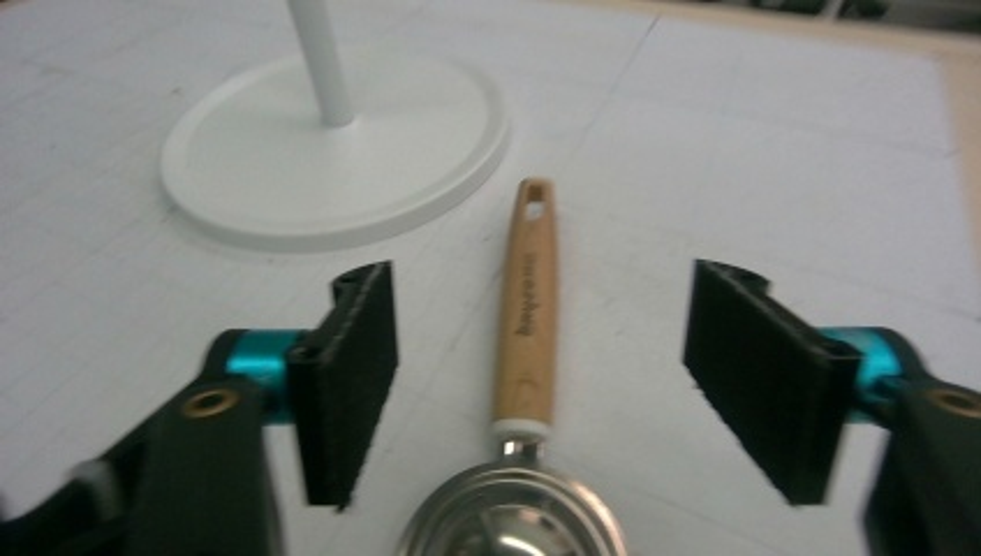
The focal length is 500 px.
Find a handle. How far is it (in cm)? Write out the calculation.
Location: (528, 302)
Opposite edges: (502, 308), (555, 311)
Size in the image = √((555 - 502)² + (311 - 308)²) = 53 px
True size ≈ 2.1 cm
Distance from the camera = focal length × true size / size in the image = 500 × 2.1 / 53 = 19.8 cm
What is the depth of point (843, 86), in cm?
33.1
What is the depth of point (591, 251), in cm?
24.1
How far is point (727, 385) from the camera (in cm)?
8.9
